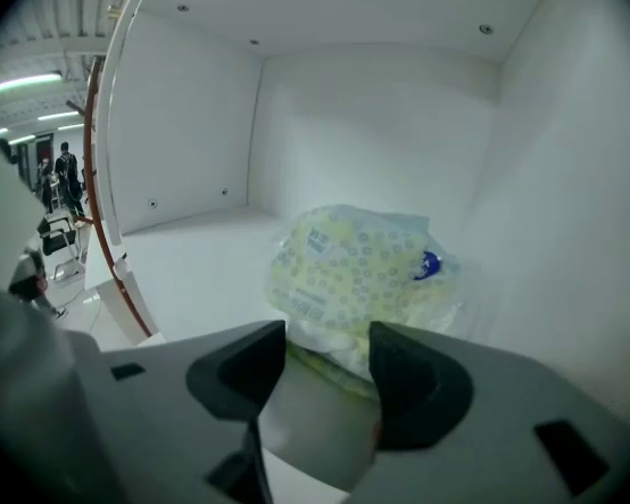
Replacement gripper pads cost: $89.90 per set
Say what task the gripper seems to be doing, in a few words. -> Reaching for a plastic package
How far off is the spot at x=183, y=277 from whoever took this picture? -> About 14.7 centimetres from the camera.
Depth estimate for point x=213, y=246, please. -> About 20.2 centimetres.
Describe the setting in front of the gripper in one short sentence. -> It is the inside of a white, box-like compartment in a larger room with ceiling lights.
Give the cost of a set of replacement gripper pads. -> $89.90
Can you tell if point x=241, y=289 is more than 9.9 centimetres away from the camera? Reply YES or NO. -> YES
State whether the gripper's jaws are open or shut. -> Open
